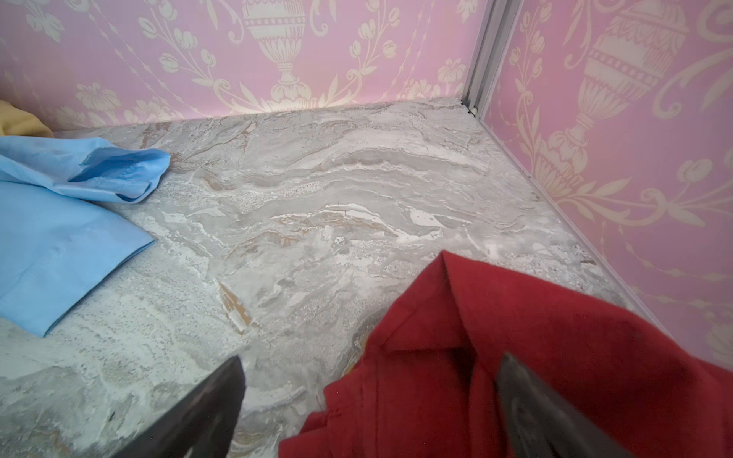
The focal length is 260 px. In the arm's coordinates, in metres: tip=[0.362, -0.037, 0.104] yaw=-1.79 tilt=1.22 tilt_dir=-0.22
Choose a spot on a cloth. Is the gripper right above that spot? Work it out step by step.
Cloth: pixel (413, 403)
Spot straight below the gripper: (365, 405)
Gap right in the image ~ 0.025 m
Gap up in the image ~ -0.001 m
Image right, in the arm's axes = (cos(yaw), sin(yaw)) = (cos(-1.79), sin(-1.79)) = (-0.217, -0.976)
Image up, in the arm's axes = (-sin(yaw), cos(yaw)) = (0.976, -0.217)
Move = gap right * image right + gap up * image up = 0.025 * (-0.217, -0.976) + (-0.001) * (0.976, -0.217) = (-0.006, -0.024) m
Goal = tip + move = (0.362, -0.037) + (-0.006, -0.024) = (0.356, -0.061) m
Distance to move = sqrt((-0.006)**2 + (-0.024)**2) = 0.025 m
Lined up (within 0.02 m)? 0.025 >= 0.02, so no
